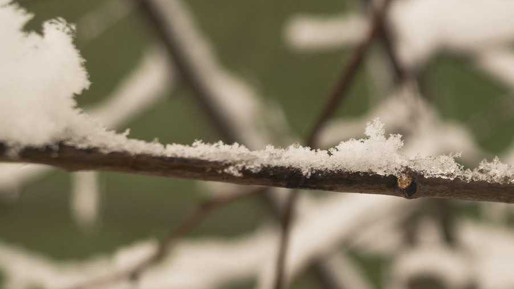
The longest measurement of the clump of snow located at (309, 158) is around 4.7 cm.
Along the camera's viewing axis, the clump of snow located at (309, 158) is 13.0 cm out.
